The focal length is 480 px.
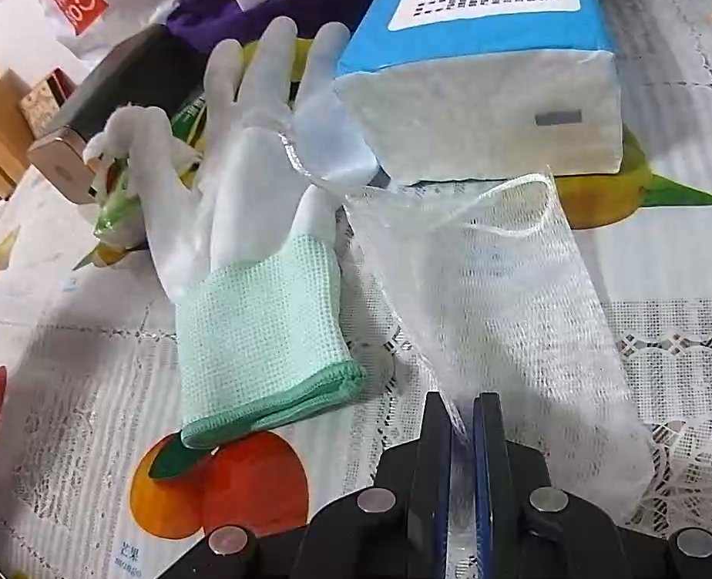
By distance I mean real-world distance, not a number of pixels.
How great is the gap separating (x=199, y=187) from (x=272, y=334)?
0.240ft

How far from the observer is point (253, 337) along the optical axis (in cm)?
16.2

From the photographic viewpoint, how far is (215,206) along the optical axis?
0.180 meters

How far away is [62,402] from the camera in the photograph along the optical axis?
21.3cm

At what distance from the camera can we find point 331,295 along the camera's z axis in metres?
0.153

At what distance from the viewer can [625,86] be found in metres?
0.165

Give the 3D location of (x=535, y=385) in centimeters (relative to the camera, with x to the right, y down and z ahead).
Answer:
(4.8, 2.7, 12.1)

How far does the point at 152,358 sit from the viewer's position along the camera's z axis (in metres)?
0.194

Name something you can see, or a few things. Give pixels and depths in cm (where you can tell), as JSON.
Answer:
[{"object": "white glove", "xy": [245, 224], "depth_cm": 17.4}, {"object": "clear plastic bag", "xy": [507, 301]}, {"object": "blue tissue pack", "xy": [492, 55], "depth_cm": 12.0}]

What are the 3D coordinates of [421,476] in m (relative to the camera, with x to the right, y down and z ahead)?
(0.011, 0.036, 0.085)

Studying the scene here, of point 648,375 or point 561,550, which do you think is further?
point 648,375

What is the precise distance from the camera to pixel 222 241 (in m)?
0.174

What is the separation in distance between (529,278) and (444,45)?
76 millimetres

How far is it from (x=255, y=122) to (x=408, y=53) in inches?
3.08

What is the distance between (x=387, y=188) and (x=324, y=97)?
49mm

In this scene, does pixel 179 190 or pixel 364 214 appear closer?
pixel 364 214

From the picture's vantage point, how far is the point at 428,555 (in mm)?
68

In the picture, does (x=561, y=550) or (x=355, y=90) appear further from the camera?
(x=355, y=90)
